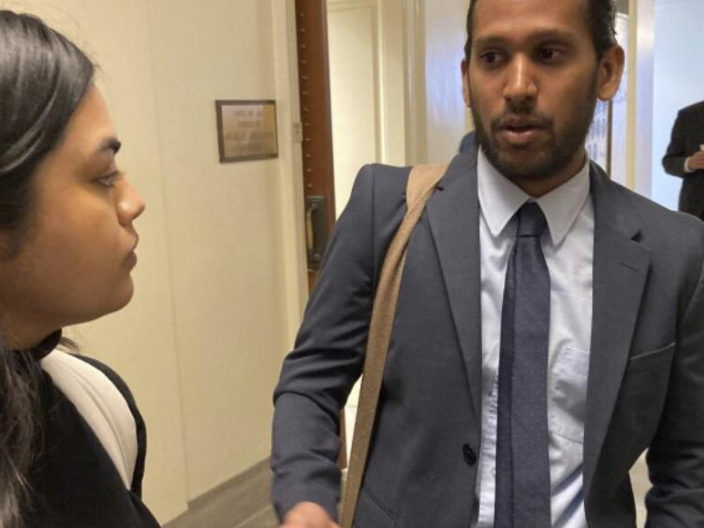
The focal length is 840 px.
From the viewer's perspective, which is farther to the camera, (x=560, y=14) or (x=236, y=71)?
(x=236, y=71)

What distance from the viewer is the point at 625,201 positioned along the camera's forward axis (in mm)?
1362

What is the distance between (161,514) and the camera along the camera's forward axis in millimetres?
3095

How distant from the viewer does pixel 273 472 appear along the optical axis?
1.29 meters

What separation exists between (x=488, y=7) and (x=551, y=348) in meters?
0.53

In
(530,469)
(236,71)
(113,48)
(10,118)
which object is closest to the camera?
(10,118)

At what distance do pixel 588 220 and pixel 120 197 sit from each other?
769mm

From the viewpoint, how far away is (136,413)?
1.08 metres

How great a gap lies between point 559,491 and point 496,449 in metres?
0.12

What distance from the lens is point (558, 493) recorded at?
1272mm

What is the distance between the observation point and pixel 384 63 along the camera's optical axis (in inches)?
193

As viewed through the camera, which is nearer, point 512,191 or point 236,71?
point 512,191

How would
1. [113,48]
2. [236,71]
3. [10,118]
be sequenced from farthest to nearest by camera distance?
[236,71] → [113,48] → [10,118]

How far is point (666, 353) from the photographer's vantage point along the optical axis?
128 centimetres

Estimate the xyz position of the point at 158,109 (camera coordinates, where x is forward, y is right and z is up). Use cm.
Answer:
(310, -71, 57)

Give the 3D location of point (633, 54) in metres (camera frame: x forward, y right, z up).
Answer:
(8.34, 2.72, 2.03)

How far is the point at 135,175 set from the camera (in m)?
2.94

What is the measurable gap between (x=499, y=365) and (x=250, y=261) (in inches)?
95.4

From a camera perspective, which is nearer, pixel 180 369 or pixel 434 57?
pixel 180 369

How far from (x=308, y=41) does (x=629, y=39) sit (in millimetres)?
5489

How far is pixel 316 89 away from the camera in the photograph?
149 inches

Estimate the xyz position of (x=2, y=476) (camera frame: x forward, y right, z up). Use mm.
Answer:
(765, -329, -200)

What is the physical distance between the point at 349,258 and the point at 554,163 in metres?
0.35
